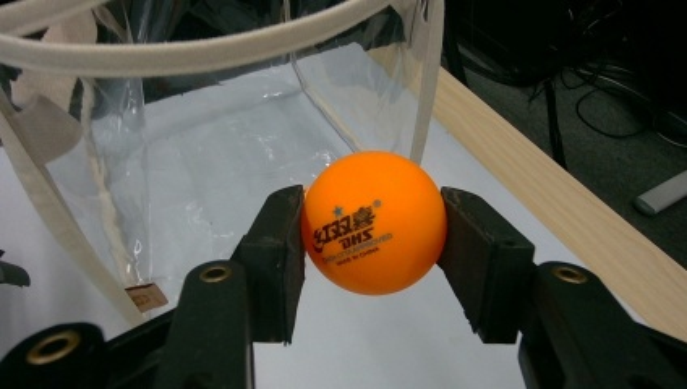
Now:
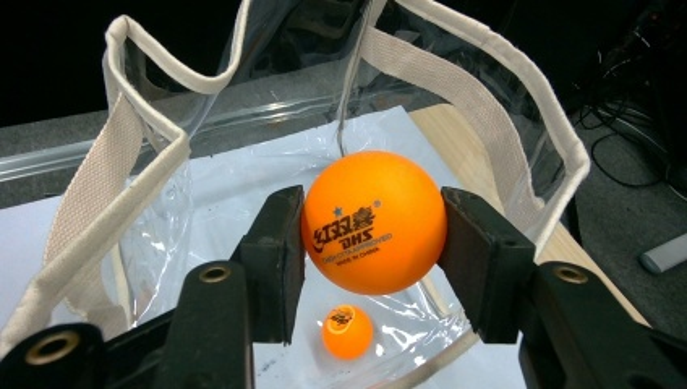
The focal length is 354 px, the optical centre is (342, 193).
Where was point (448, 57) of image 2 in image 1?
out of view
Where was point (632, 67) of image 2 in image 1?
[607, 24]
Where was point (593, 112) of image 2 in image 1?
[574, 72]
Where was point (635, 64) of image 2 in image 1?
[609, 20]
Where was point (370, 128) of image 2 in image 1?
[327, 62]
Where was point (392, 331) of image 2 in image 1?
hidden
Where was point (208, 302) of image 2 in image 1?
on the gripper
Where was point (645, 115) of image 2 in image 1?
[627, 70]
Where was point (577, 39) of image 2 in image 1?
[546, 0]
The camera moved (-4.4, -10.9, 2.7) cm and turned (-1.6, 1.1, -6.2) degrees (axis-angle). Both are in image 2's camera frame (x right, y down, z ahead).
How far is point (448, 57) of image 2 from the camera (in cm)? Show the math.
Same point in image 1: out of view, so can't triangulate
Estimated depth: about 23.7 cm
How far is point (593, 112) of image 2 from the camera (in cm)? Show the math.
Same point in image 1: (574, 72)
Lens distortion: small
Without the rotation = (574, 72) rotated by (1.6, -1.1, 6.2) degrees = (579, 88)
Parallax in y = 88 - 112 = -24 px
Pixels from centre = 88 - 193 = -105 px
Depth = (focal length * move down - pixels from centre * move ahead) / parallax = (354 * (-10.9) - (-105) * 2.7) / (-24) = (-3858.6 - (-283.5)) / (-24) = -3575.1 / (-24) = 149.0 cm
